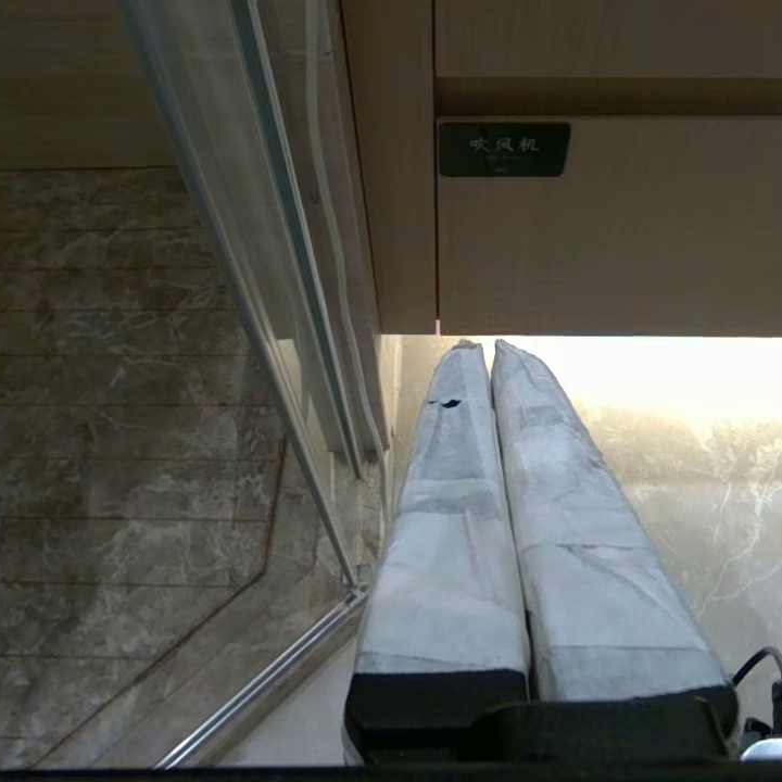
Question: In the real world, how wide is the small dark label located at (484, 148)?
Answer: 4.0 centimeters

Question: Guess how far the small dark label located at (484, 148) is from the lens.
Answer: 51.2 centimeters

